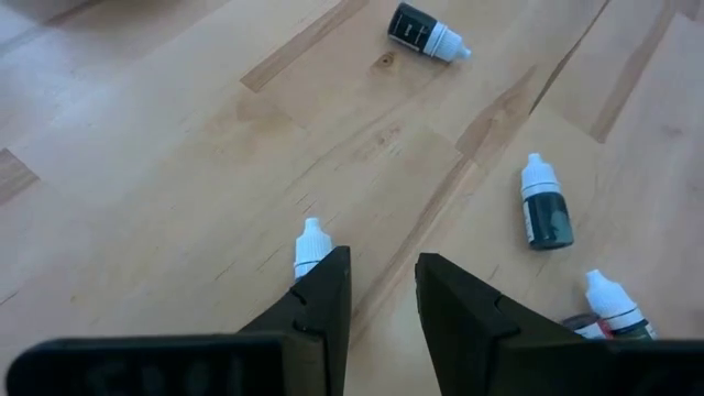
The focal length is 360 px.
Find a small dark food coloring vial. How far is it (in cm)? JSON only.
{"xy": [548, 229], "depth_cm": 16.2}
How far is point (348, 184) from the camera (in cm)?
17.3
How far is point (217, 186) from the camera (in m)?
0.163
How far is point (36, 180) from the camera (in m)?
0.153
